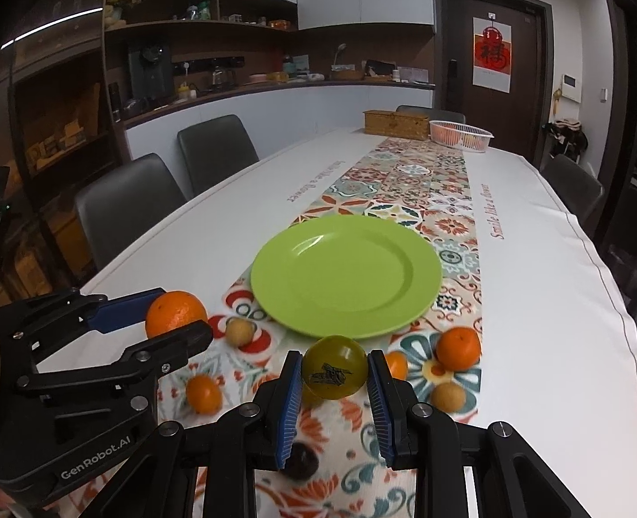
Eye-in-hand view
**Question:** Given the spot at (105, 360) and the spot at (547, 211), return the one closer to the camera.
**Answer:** the spot at (105, 360)

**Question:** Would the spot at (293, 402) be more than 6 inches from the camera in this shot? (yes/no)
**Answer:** no

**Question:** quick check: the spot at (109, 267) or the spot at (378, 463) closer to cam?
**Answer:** the spot at (378, 463)

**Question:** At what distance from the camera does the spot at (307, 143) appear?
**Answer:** 37.0 inches

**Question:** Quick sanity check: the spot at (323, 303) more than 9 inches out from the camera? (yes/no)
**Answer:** yes

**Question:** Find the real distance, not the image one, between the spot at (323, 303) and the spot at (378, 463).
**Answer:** 6.6 inches

